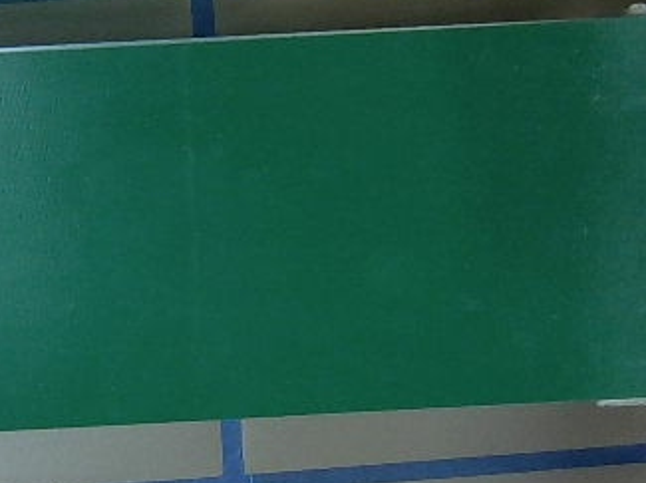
Work out how far pixel [541, 352] is from the camera's viewpoint. I'd estimate 37.7 cm.
What's the depth to pixel [388, 322]? Its depth is about 36.8 cm.
If I'm looking through this camera, how far away is pixel [394, 404]? It's about 37.3 cm away.
Pixel [44, 466] — depth? Maybe 43.1 cm.
What's the distance from my viewpoint to pixel [305, 110]? Its depth is about 35.5 cm.
I'd like the distance from the camera to pixel [317, 362]. That's 36.7 cm.
So how far away from us is pixel [207, 44] in this picture? Approximately 34.7 cm.
Measure how far pixel [317, 362] and pixel [207, 44] are from each other. ~13.0 cm
